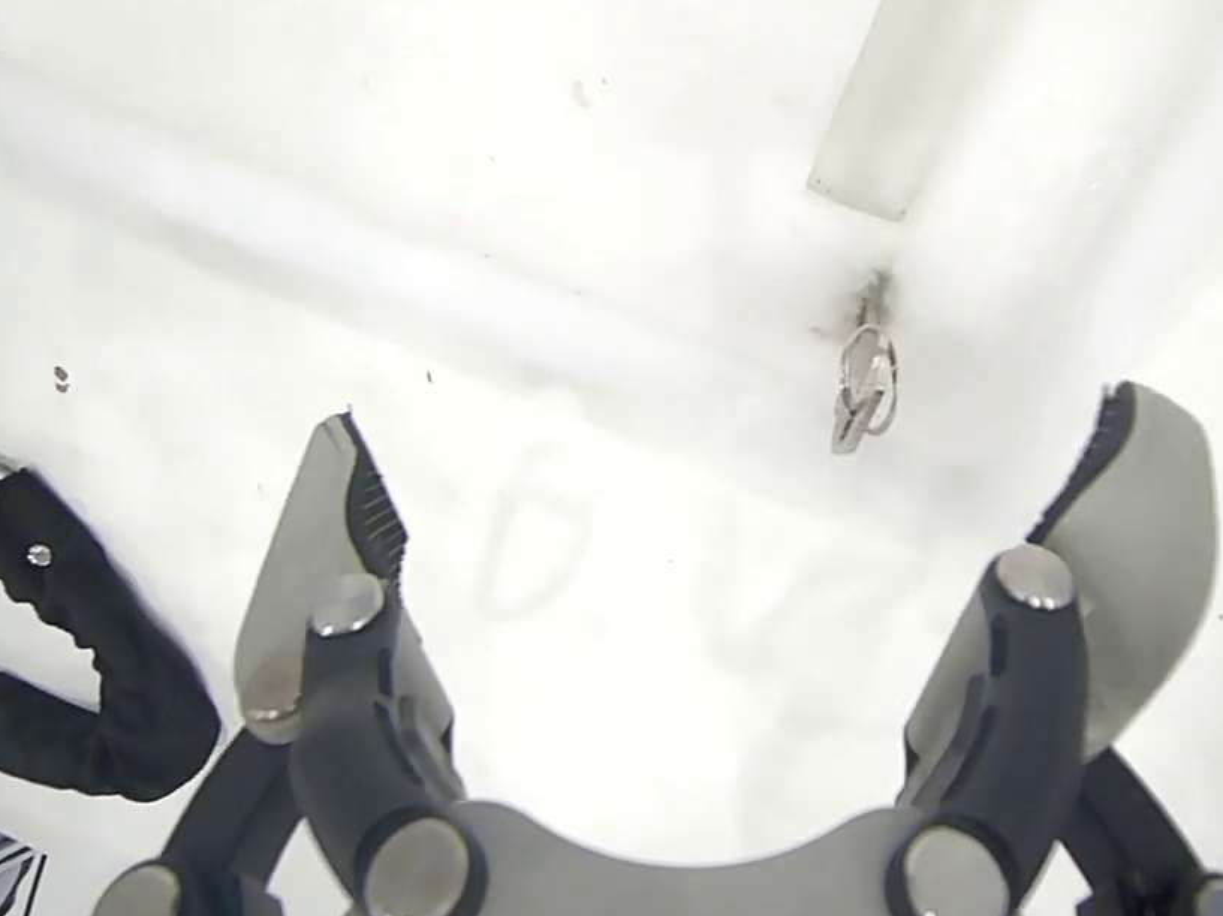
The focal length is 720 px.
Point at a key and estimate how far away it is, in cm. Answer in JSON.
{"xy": [862, 382], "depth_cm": 15.3}
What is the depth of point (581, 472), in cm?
21.7
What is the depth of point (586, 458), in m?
0.216
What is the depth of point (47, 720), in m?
0.273
